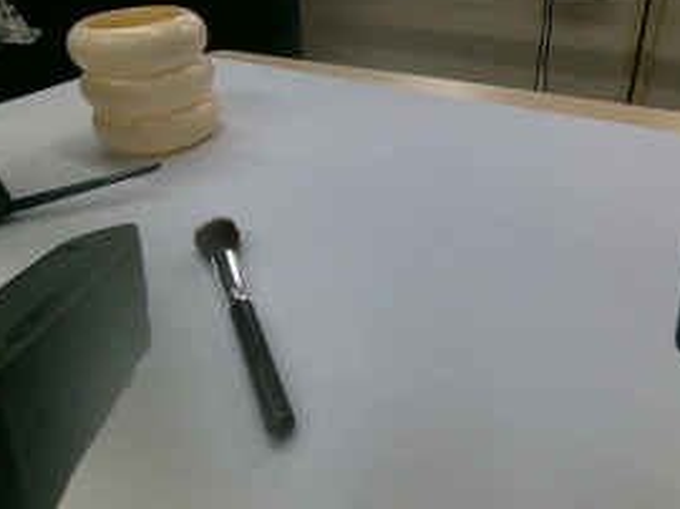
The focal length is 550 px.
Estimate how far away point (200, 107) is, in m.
0.436
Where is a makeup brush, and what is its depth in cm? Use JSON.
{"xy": [245, 328], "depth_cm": 24.4}
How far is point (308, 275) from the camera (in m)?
0.290
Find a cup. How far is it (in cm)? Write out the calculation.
Location: (142, 81)
Edge pixels: (81, 91), (213, 70)
Span in pixels = √((213 - 81)² + (91 - 70)²) = 134 px
True span ≈ 9.9 cm
Distance from the camera = focal length × true span / span in pixels = 550 × 9.9 / 134 = 40.6 cm
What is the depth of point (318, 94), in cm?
53.4
